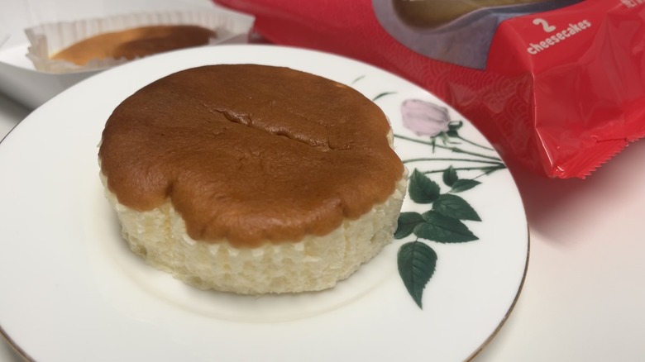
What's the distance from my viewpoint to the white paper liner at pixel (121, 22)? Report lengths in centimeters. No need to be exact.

38

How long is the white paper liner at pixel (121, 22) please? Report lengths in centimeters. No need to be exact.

10

